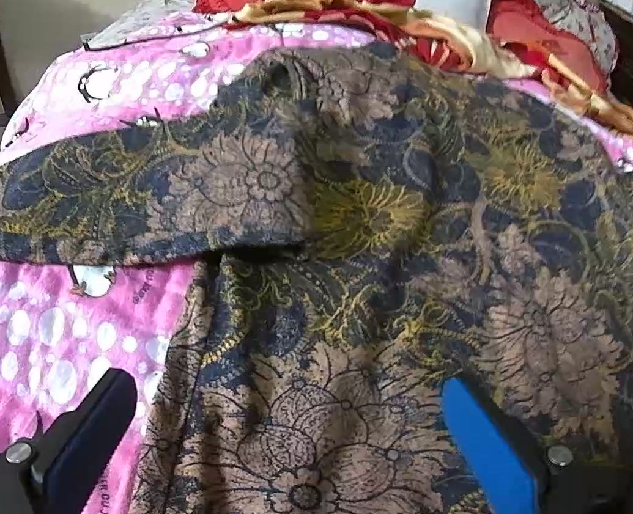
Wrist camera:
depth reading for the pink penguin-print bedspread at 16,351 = 15.9 cm.
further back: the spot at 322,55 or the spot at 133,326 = The spot at 322,55.
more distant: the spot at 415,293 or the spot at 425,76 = The spot at 425,76.
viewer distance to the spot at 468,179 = 29.9 cm.
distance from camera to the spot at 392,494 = 15.7 cm.
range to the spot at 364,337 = 20.4 cm.
